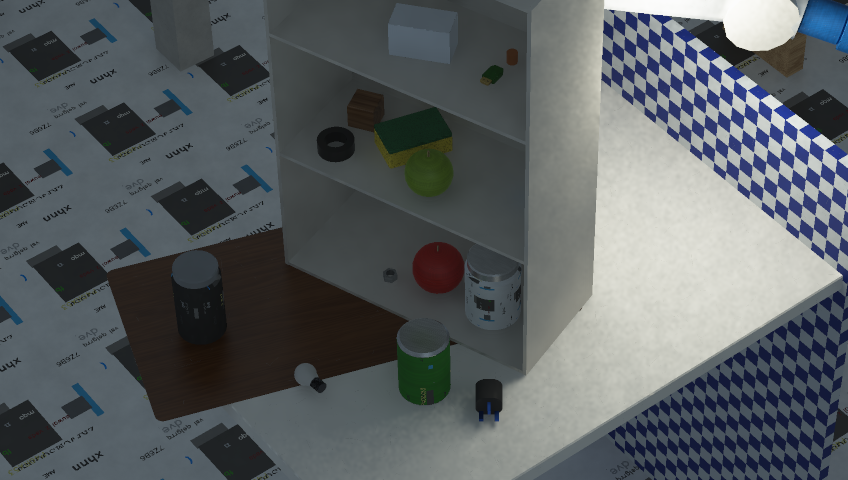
Q1. Guess how far the jar at (198, 297) is from the lens.
A1. Approx. 11.7 ft.

Q2. how far is point (485, 315) from the jar at (198, 297) in real life
A2. Approx. 1.3 ft.

Q3. Between the can at (423, 361) and the sponge at (412, 136), what's the distance?
A3. Approx. 1.1 ft.

Q4. What's the as-the-crow-flies distance from point (338, 468) to point (291, 201)?
A4. Approx. 1.4 ft.

